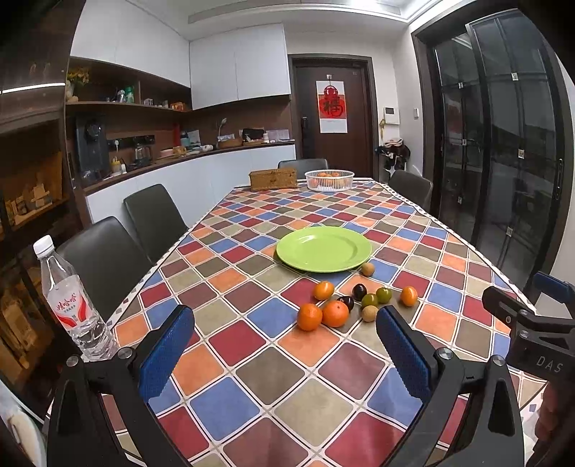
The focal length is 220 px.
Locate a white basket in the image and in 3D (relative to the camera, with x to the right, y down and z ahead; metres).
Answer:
[329, 180], at (0.209, -0.303, 1.000)

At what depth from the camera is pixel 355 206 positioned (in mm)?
796

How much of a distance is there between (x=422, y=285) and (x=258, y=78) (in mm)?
2139

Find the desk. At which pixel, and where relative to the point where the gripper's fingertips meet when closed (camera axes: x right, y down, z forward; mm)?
(252,406), offset (-37, 149, 68)

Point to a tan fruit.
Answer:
(369, 313)

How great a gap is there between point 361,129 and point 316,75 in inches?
33.35

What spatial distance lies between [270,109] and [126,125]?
1.439 m

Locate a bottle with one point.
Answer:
[70,305]

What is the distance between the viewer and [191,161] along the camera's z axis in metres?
1.637

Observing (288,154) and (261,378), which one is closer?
(261,378)

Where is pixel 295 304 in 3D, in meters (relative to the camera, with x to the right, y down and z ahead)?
(0.018, 0.099, 0.356)

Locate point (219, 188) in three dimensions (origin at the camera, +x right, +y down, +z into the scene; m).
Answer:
(-0.672, -0.565, 2.138)

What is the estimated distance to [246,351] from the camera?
0.274 metres

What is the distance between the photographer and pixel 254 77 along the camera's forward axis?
1.629m

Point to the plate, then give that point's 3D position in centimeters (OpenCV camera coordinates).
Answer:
[323,249], at (9.0, 1.1, 50.6)

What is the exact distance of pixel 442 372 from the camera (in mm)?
51

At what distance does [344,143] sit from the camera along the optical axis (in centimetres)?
233.2

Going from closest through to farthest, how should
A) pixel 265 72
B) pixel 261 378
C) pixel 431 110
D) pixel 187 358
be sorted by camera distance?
pixel 261 378, pixel 187 358, pixel 431 110, pixel 265 72

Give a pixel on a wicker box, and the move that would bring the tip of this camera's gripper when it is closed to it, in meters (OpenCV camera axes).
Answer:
(273, 180), offset (-0.059, -0.367, 0.983)

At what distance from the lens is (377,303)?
317mm

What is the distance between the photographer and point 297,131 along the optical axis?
212.9cm

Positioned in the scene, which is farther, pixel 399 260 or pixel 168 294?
pixel 399 260

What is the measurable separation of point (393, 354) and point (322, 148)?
8.512 ft
